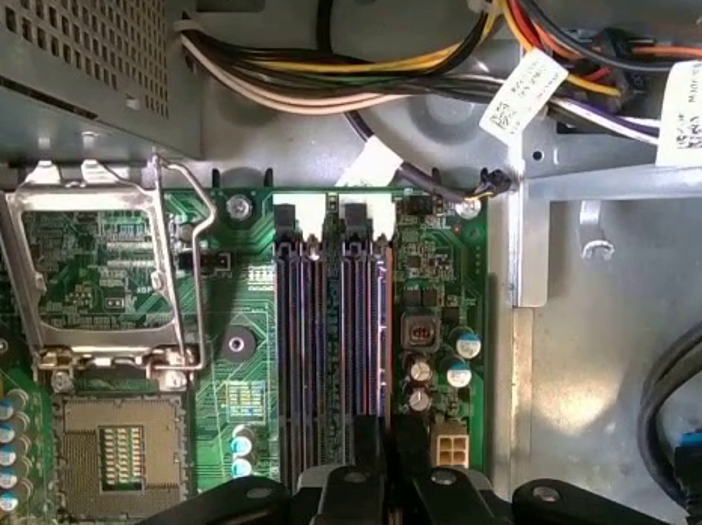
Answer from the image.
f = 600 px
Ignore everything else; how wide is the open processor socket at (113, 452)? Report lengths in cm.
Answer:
About 4.0 centimeters
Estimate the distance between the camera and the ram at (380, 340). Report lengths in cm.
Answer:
About 17.8 centimeters
